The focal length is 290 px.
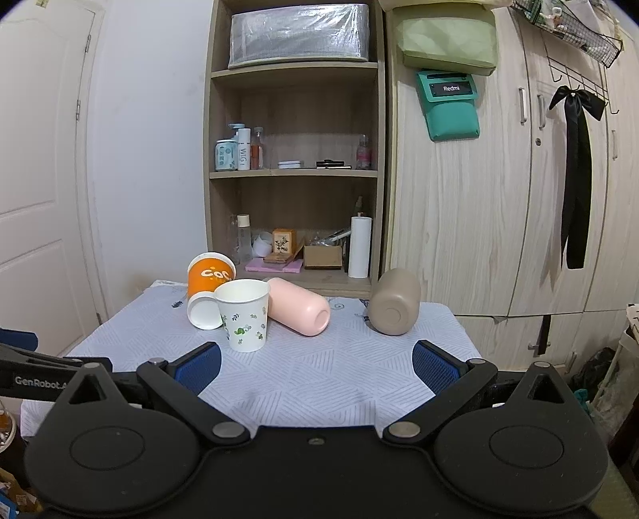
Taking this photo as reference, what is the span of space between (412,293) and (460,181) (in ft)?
1.340

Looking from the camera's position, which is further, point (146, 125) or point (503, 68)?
point (146, 125)

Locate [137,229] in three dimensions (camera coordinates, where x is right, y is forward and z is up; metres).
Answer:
(-0.839, 1.219, 0.223)

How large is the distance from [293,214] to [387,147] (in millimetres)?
452

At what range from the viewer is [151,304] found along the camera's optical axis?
489 millimetres

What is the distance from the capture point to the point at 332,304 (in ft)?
1.706

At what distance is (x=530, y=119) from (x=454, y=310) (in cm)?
58.3

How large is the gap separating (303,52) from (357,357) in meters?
0.731

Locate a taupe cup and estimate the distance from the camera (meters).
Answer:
(394,301), 0.401 meters

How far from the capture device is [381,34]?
58.7 cm

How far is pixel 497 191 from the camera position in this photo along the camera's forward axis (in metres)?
0.633

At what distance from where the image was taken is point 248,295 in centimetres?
39.7

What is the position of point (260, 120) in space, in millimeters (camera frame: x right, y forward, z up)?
(-192, 947, 557)

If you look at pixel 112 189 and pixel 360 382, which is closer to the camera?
pixel 360 382

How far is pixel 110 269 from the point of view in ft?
4.268

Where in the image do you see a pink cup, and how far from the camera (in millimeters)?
(300, 305), 408 millimeters

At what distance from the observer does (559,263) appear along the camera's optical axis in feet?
2.203

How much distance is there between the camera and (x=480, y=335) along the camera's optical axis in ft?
2.542

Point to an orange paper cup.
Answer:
(208, 286)

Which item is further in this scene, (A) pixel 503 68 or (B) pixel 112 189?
(B) pixel 112 189
